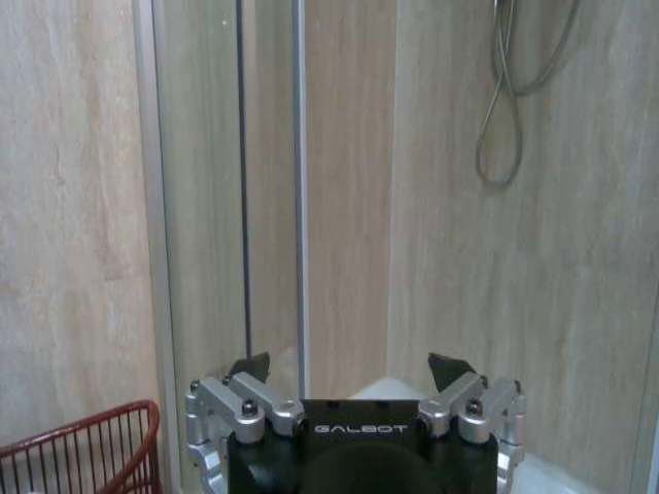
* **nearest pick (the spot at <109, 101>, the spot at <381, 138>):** spot at <109, 101>
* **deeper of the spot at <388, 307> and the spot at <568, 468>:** spot at <388, 307>
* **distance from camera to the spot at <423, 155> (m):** 1.19
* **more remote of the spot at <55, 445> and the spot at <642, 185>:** spot at <642, 185>
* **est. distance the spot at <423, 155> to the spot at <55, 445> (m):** 1.16
